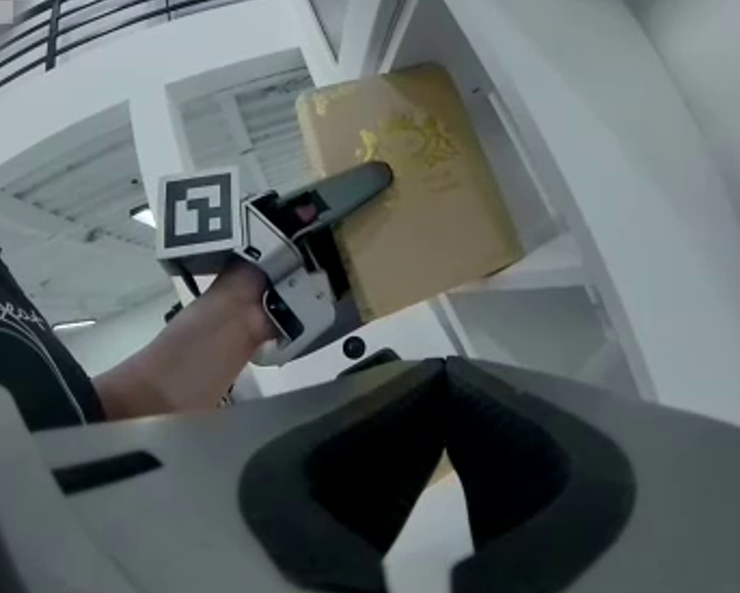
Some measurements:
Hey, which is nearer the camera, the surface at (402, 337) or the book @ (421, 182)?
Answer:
the book @ (421, 182)
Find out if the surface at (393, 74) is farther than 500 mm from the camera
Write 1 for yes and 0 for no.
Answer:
0
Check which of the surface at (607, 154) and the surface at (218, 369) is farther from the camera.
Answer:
the surface at (218, 369)
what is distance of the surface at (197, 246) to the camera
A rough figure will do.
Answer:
225 mm
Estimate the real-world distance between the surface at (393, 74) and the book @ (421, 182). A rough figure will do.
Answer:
117 mm
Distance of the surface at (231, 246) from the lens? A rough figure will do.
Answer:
225 mm
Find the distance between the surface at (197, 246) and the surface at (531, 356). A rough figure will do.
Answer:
431 mm
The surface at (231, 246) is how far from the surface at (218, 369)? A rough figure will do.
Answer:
98 mm
